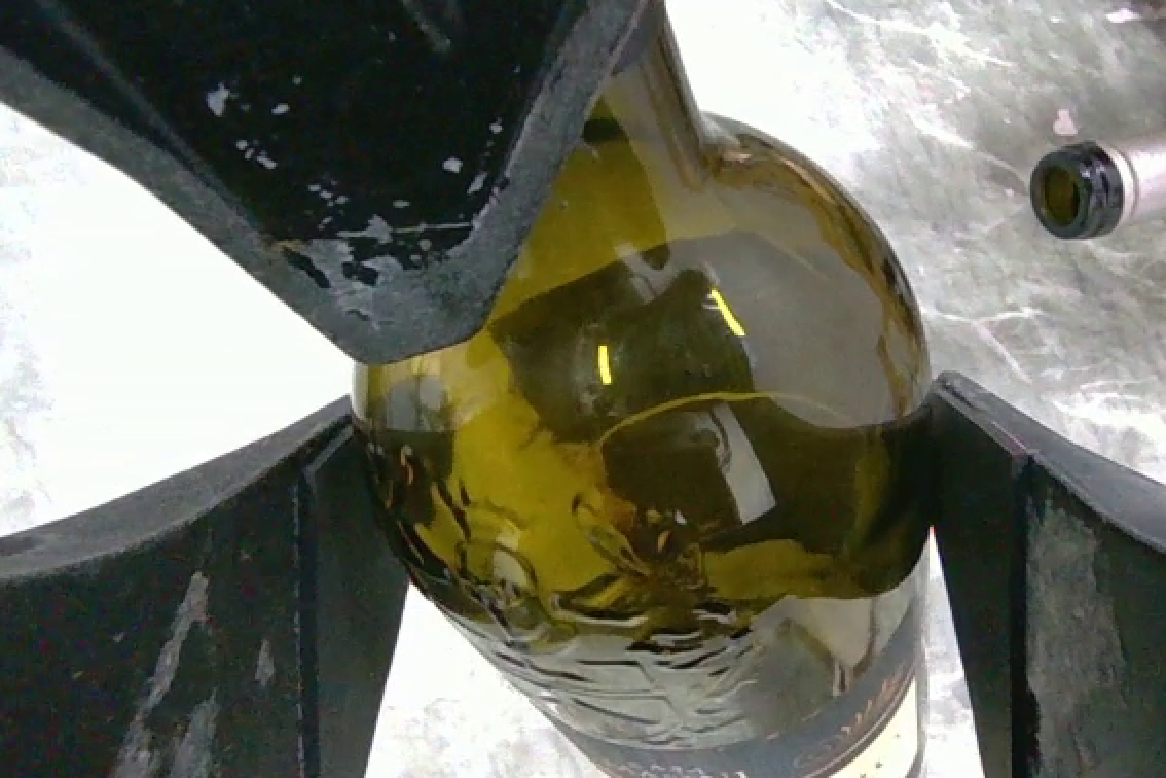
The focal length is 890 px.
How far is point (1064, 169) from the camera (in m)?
0.262
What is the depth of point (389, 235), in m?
0.067
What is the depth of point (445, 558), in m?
0.100
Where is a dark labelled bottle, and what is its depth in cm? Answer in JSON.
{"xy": [652, 455], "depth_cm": 9.4}
